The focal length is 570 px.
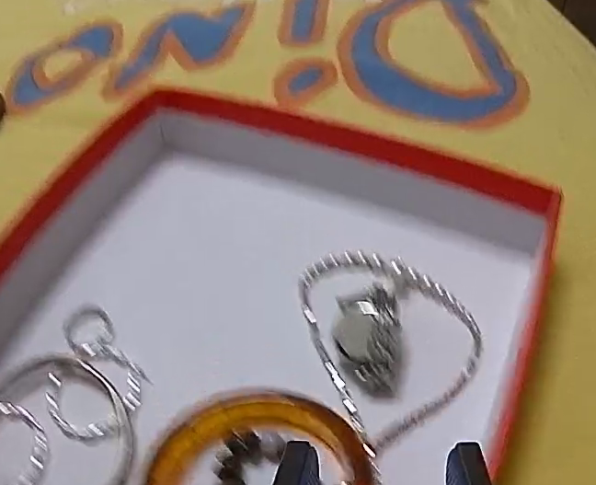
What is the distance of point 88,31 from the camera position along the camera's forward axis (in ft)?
1.348

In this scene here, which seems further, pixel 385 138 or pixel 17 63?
pixel 17 63

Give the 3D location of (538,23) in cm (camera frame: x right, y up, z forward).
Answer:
(20.9, 20.5, 45.6)

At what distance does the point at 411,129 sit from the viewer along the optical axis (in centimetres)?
30.3

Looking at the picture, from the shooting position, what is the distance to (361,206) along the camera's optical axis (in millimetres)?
261

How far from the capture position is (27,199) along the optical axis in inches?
11.06

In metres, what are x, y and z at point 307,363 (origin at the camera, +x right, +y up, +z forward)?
(0.003, -0.045, 0.208)

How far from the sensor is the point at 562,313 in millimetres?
219

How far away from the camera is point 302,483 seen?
9.7 centimetres

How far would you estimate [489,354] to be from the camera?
20.5 cm

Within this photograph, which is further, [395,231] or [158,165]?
[158,165]

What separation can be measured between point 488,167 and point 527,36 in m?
0.266

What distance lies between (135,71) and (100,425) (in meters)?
0.248

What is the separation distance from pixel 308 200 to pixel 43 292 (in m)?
0.129

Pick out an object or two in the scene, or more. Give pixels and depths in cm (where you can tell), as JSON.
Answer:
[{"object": "amber bangle", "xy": [183, 439]}, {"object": "box", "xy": [358, 140], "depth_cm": 24.6}]

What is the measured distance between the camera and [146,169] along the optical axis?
0.288 meters

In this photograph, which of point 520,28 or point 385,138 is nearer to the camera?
point 385,138

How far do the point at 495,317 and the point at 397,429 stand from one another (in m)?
0.064
